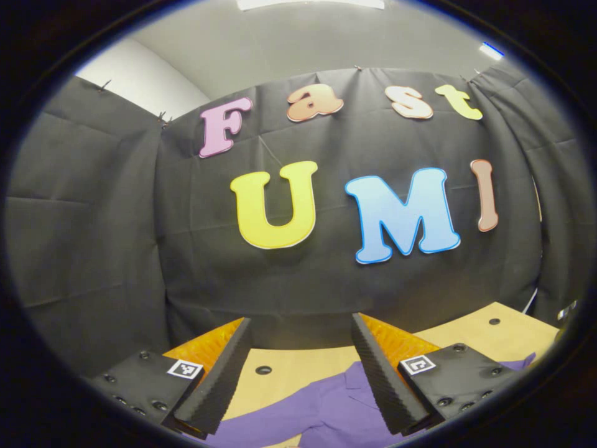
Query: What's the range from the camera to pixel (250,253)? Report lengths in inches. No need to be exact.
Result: 32 in.
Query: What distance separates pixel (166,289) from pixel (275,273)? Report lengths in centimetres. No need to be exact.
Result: 74 cm.
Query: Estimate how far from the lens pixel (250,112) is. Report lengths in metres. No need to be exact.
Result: 0.96 m.
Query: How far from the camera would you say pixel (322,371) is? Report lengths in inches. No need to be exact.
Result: 21 in.
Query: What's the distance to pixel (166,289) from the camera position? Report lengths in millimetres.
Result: 933 mm.
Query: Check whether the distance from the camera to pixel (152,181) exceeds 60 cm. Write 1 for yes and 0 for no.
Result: 1
